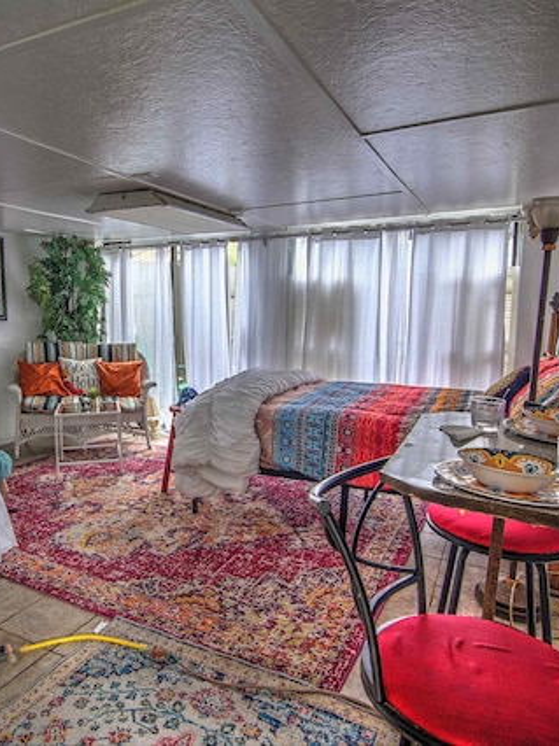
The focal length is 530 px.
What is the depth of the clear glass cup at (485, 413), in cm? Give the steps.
Edges: (486, 395), (486, 433)
Actual size ≈ 12.3 cm
Size in the image = 433 − 395 = 38 px
Depth = focal length × actual size / size in the image = 530 × 12.3 / 38 = 171.6 cm
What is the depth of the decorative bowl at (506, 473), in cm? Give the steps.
Edges: (459, 456), (555, 474)
Actual size ≈ 20.3 cm
Size in the image = √((555 − 459)² + (474 − 456)²) = 98 px
Depth = focal length × actual size / size in the image = 530 × 20.3 / 98 = 109.8 cm
